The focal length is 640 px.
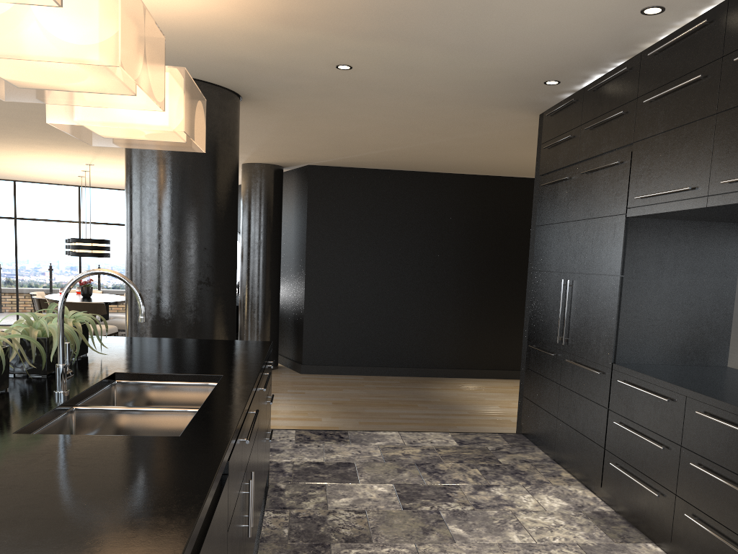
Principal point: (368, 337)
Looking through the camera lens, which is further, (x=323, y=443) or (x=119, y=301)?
(x=119, y=301)

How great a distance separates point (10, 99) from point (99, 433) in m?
1.20

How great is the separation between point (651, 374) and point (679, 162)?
1053 mm

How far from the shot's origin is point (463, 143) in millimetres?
6283

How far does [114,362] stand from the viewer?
8.97 feet

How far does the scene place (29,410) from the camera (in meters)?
1.88

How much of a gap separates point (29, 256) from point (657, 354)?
11.9m

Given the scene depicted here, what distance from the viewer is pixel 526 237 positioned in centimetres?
858

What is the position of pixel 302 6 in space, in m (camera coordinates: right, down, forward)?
(-0.32, -1.58, 3.04)

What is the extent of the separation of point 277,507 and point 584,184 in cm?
273

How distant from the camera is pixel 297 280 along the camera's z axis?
28.3 ft

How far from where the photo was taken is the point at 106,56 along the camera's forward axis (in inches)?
67.6

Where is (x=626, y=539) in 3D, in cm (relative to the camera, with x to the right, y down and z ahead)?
(129, 101, 319)

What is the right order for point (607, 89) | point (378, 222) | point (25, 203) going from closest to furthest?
point (607, 89), point (378, 222), point (25, 203)

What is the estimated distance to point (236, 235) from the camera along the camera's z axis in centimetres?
493

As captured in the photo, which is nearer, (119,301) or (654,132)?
(654,132)

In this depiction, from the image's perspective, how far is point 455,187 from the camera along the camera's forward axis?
841cm

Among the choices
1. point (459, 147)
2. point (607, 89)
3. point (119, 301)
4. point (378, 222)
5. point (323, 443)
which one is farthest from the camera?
point (119, 301)

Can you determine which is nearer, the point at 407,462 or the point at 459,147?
the point at 407,462

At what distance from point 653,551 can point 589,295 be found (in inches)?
61.2

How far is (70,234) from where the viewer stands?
12439mm

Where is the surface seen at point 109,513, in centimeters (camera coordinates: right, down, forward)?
(-48, 32, 117)

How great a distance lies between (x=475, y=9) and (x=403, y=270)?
218 inches
